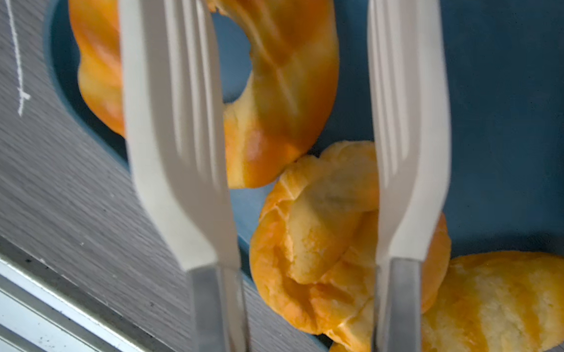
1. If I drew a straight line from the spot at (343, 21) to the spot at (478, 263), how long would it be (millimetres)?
That's roughly 127 millimetres.
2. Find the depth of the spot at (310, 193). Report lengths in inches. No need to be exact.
It's 5 inches away.
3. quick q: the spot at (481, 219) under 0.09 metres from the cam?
No.
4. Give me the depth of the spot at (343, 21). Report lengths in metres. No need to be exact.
About 0.15 metres from the camera.
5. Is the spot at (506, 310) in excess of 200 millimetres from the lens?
No.
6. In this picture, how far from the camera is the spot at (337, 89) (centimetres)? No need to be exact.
Depth: 15 centimetres.
